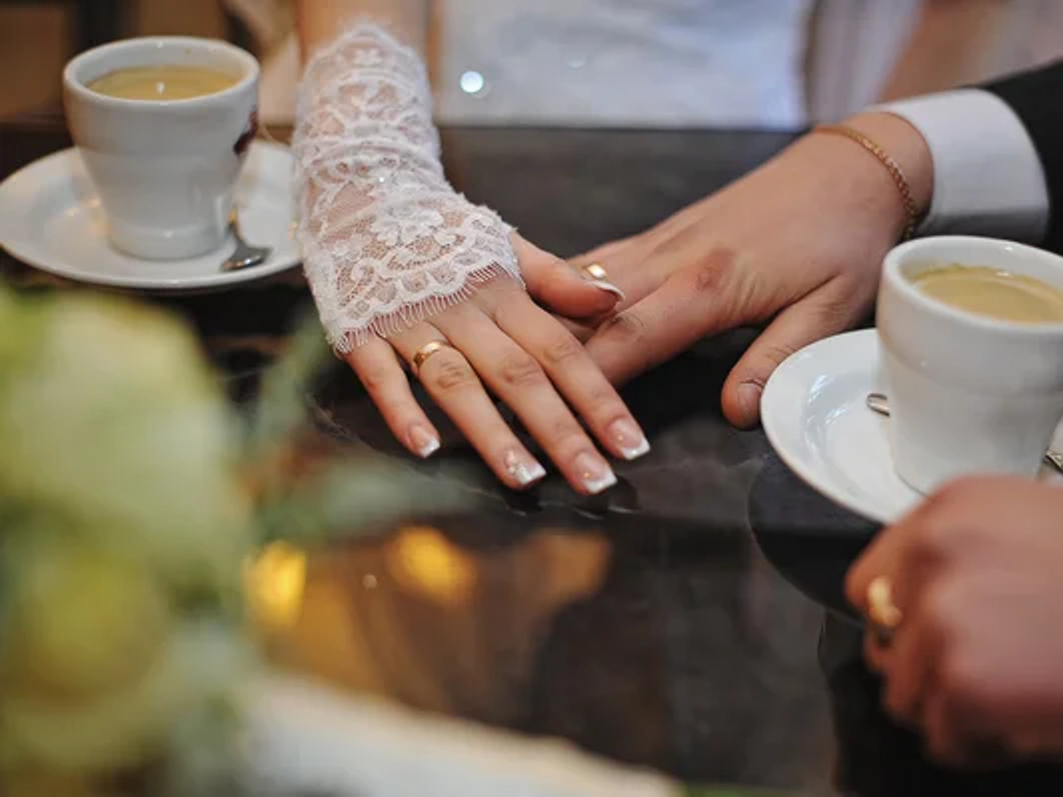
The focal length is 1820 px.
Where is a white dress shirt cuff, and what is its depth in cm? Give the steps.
Location: (978, 166)
Endpoints: (932, 94), (1030, 242)
Apparent size = sqrt((1030 - 932)^2 + (242 - 94)^2) = 178 px
True size ≈ 7.4 cm
Distance from the camera = focal length * true size / apparent size = 1820 * 7.4 / 178 = 75.7 cm
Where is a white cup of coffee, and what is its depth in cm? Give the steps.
Location: (984, 354)
Endpoints: (922, 492), (1032, 248)
Apparent size = sqrt((1032 - 922)^2 + (492 - 248)^2) = 268 px
True size ≈ 8.4 cm
Distance from the camera = focal length * true size / apparent size = 1820 * 8.4 / 268 = 57.0 cm
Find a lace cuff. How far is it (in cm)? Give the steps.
Location: (384, 194)
Endpoints: (348, 30), (408, 326)
Apparent size = sqrt((408 - 348)^2 + (326 - 30)^2) = 302 px
True size ≈ 11.4 cm
Distance from the camera = focal length * true size / apparent size = 1820 * 11.4 / 302 = 68.7 cm
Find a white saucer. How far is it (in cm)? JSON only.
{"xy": [862, 442], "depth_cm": 60.3}
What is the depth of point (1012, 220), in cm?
75.8
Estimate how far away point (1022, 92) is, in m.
0.769
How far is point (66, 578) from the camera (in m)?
0.373
